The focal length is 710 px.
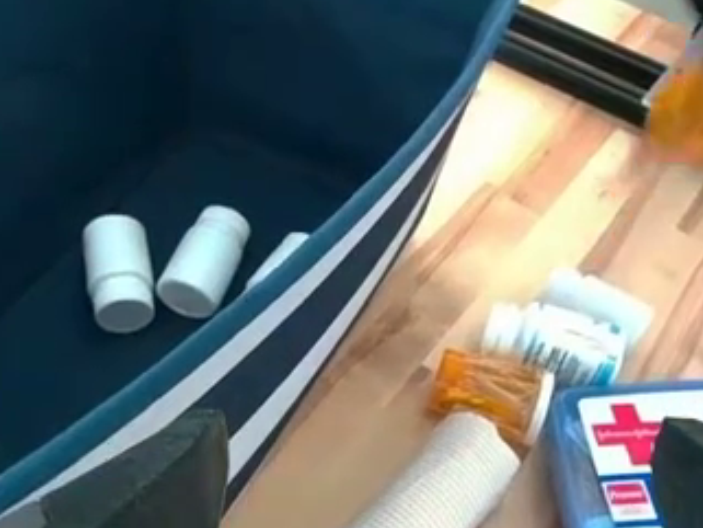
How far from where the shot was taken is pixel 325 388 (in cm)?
45.1

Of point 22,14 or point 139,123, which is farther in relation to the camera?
point 139,123

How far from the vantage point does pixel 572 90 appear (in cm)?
65.6

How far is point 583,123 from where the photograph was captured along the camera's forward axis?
2.074ft

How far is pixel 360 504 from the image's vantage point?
0.401m

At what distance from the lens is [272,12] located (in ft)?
1.580

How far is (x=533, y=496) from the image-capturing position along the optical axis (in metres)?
0.406

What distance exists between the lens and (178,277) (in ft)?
1.466

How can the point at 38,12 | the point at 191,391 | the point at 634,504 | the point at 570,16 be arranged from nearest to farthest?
1. the point at 191,391
2. the point at 634,504
3. the point at 38,12
4. the point at 570,16

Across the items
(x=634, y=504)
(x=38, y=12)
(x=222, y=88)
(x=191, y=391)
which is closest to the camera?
(x=191, y=391)

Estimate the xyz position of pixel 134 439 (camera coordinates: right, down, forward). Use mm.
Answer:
(-50, 41, 164)

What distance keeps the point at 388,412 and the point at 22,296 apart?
0.254 m

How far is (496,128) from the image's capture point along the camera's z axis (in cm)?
62.4

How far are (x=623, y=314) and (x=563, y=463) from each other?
0.403ft

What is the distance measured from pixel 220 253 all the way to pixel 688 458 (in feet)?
1.303

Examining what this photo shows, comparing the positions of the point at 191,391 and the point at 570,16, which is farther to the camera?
the point at 570,16

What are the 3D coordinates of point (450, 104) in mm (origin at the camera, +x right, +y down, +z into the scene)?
(32, -52, 236)

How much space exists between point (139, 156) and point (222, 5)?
0.414 feet

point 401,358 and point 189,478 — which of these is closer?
point 189,478

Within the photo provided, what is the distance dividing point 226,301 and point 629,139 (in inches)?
15.08

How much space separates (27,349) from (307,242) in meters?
0.322

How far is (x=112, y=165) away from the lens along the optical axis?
0.523 metres

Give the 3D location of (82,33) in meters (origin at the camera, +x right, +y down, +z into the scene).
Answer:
(-0.170, -0.145, 0.464)
